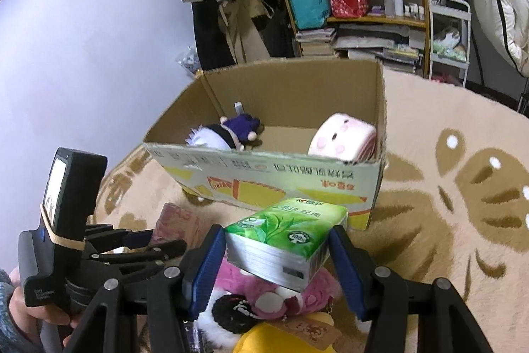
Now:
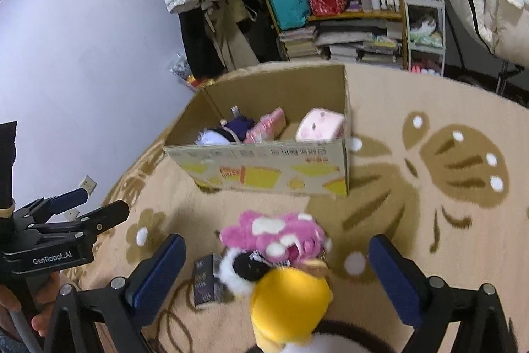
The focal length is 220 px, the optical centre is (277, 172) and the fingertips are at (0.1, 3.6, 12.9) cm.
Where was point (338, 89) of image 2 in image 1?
[369, 92]
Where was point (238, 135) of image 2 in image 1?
[239, 137]
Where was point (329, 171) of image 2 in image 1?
[352, 200]
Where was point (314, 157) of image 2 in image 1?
[334, 180]
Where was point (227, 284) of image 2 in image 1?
[204, 332]
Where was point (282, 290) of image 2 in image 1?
[272, 346]
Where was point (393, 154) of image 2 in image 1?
[425, 180]
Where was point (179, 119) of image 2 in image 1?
[167, 110]
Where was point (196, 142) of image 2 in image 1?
[187, 140]
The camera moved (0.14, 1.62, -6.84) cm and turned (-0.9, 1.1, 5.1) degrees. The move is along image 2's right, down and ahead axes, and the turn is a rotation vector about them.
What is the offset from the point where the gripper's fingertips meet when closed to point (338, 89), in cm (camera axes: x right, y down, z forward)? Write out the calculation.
In image 1: (369, 92)
Lens distortion: too large to triangulate
Estimated depth ~ 29.3 cm
Right of the camera ~ 8.9 cm
Down from the camera ~ -12.1 cm
From the fingertips = (right, down, depth) - fingertips = (8.9, -12.1, 29.3) - (0.1, 3.6, 12.9) = (8.8, -15.7, 16.4) cm
Is that point where the fingertips would close? no
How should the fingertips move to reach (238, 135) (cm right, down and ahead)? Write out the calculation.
In image 1: (239, 137)
Lens distortion: small
With the camera's turn undone = (239, 137) rotated by (0.9, -1.1, -5.1) degrees = (231, 137)
Shift in x = 231 - 238 = -7 px, too small to triangulate
Estimated depth ~ 35.9 cm
Right of the camera ~ -6.5 cm
Down from the camera ~ -6.2 cm
From the fingertips = (right, down, depth) - fingertips = (-6.5, -6.2, 35.9) - (0.1, 3.6, 12.9) = (-6.6, -9.8, 23.0) cm
Is that point where the fingertips would close? no
